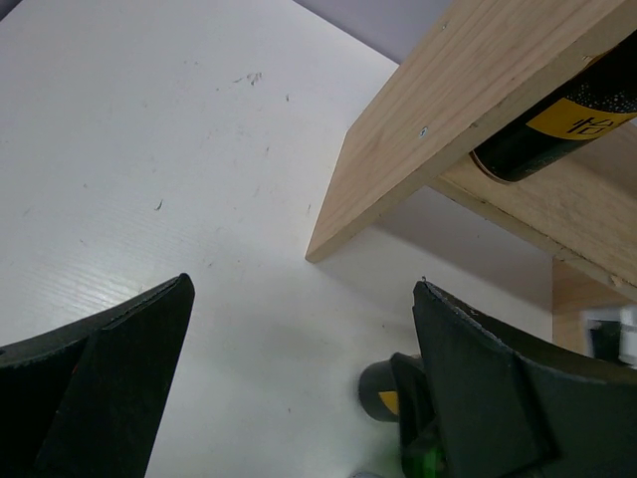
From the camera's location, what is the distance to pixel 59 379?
0.07 m

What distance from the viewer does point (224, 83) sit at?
0.47m

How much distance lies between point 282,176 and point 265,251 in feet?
0.32

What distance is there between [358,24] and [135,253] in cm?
47.2

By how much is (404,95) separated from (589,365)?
33.0cm

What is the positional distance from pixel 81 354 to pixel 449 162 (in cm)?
22.5

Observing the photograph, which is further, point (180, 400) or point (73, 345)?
point (180, 400)

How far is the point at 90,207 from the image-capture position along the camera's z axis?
1.206 feet

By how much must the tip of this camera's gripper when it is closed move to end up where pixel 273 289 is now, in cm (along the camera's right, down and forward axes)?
(-4.0, 3.3, 26.4)

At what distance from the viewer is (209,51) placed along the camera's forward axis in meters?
0.48

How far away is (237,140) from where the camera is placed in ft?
1.49

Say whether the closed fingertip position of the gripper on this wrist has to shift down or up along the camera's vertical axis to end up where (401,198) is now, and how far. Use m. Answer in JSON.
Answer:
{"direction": "up", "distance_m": 0.050}

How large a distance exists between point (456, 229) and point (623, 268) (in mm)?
246

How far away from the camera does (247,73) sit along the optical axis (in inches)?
19.43

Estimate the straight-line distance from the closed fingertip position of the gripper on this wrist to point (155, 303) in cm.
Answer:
5.4

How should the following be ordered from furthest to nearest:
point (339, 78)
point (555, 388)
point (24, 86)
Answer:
point (339, 78) > point (24, 86) > point (555, 388)

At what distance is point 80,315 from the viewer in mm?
336

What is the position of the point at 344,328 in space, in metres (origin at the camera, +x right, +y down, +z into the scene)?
(0.031, 0.096, 0.431)

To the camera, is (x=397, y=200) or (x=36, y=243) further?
(x=36, y=243)

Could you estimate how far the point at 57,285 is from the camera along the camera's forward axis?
33.6cm

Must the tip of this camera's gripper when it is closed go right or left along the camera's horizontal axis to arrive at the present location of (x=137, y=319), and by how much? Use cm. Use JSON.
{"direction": "left", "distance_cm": 4.3}

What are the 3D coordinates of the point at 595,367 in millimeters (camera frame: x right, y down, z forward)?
(50, 23, 69)

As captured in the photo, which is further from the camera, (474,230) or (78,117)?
(474,230)

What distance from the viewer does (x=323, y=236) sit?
40.1 centimetres

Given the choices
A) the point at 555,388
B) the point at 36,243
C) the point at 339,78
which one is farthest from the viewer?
the point at 339,78

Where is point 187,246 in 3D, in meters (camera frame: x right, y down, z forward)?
(-0.130, 0.005, 0.392)

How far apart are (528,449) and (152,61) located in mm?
504
